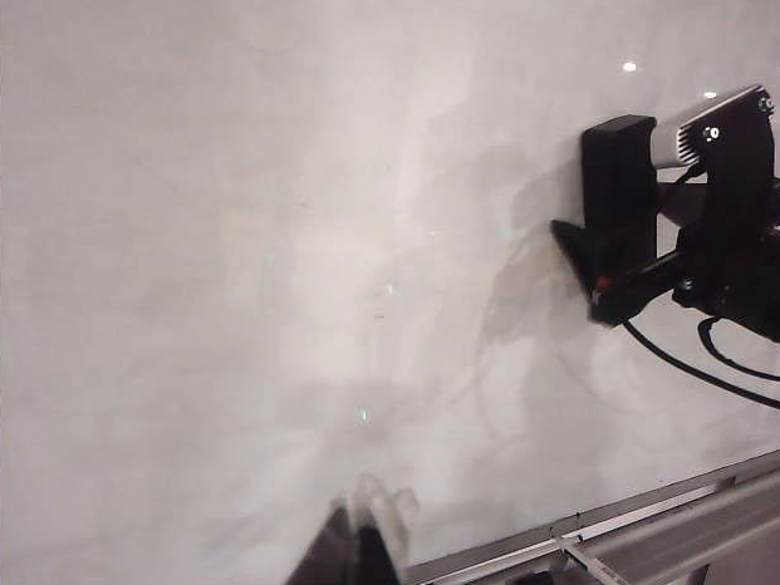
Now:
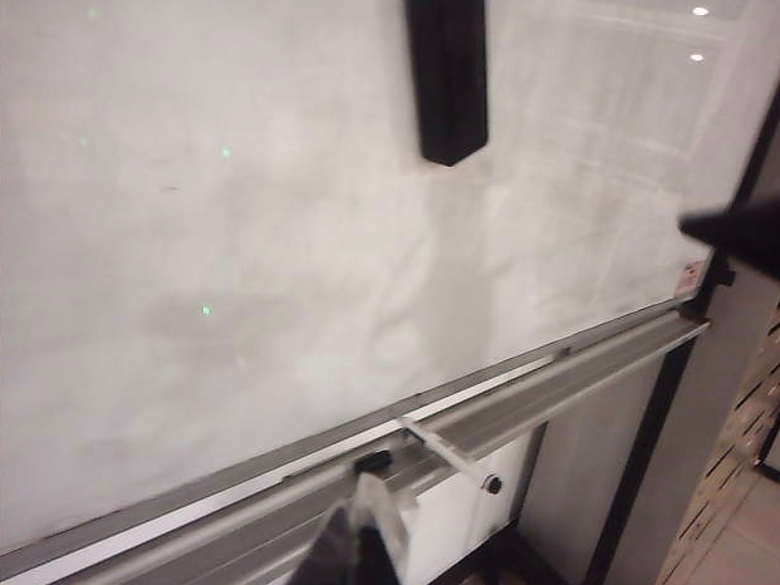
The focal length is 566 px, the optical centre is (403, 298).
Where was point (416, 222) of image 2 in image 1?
[582, 341]
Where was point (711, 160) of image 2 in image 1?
out of view
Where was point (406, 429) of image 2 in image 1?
[565, 552]
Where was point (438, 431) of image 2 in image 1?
[601, 557]
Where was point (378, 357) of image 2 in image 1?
[540, 472]
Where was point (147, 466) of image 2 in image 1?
hidden
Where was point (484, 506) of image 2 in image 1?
out of view
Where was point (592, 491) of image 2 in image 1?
out of view
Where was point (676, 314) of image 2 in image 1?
out of view
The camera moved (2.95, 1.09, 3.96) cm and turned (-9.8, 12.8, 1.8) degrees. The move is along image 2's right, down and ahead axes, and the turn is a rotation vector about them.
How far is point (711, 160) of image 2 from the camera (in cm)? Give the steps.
Same point in image 1: out of view, so can't triangulate
Depth ≈ 87.0 cm
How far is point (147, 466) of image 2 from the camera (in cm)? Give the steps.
Same point in image 1: hidden, so can't triangulate
Depth ≈ 37.4 cm
